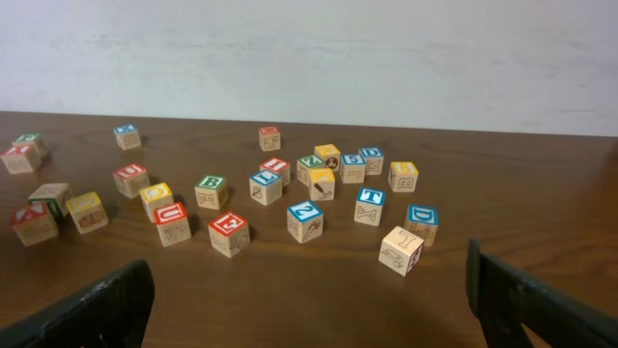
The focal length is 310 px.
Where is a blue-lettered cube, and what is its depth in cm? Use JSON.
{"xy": [305, 216], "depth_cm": 33.1}
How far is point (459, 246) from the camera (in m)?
0.341
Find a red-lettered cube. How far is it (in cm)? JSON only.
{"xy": [228, 227], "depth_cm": 31.4}
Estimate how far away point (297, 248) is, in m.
0.334
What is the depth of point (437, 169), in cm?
48.0
